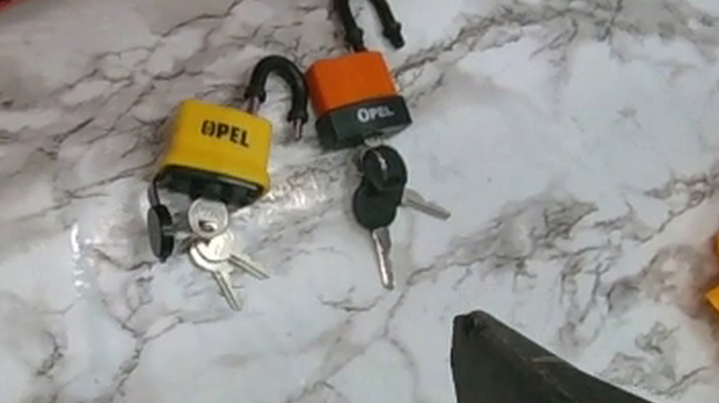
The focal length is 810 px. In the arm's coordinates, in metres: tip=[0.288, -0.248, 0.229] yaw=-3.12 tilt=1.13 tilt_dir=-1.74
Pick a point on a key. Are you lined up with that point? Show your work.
Key: at (375, 207)
Where the gripper would land if lowered vertically: (53, 375)
Offset right in the image ~ 0.149 m
Offset up in the image ~ 0.083 m
Image right, in the arm's axes = (cos(yaw), sin(yaw)) = (cos(-3.12), sin(-3.12)) = (-1.000, -0.022)
Image up, in the arm's axes = (-sin(yaw), cos(yaw)) = (0.022, -1.000)
Move = offset right * image right + offset up * image up = 0.149 * (-1.000, -0.022) + 0.083 * (0.022, -1.000) = (-0.147, -0.086) m
Goal = tip + move = (0.288, -0.248) + (-0.147, -0.086) = (0.141, -0.334) m
Length of the move = sqrt((-0.147)**2 + (-0.086)**2) = 0.170 m
Lined up (within 0.02 m)? 0.170 >= 0.02, so no
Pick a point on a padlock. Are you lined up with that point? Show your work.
Padlock: at (361, 109)
Where the gripper would land if lowered vertically: (53, 375)
Offset right in the image ~ 0.134 m
Offset up in the image ~ 0.126 m
Image right, in the arm's axes = (cos(yaw), sin(yaw)) = (cos(-3.12), sin(-3.12)) = (-1.000, -0.022)
Image up, in the arm's axes = (-sin(yaw), cos(yaw)) = (0.022, -1.000)
Move = offset right * image right + offset up * image up = 0.134 * (-1.000, -0.022) + 0.126 * (0.022, -1.000) = (-0.131, -0.129) m
Goal = tip + move = (0.288, -0.248) + (-0.131, -0.129) = (0.157, -0.377) m
Length of the move = sqrt((-0.131)**2 + (-0.129)**2) = 0.184 m
Lined up (within 0.02 m)? 0.184 >= 0.02, so no
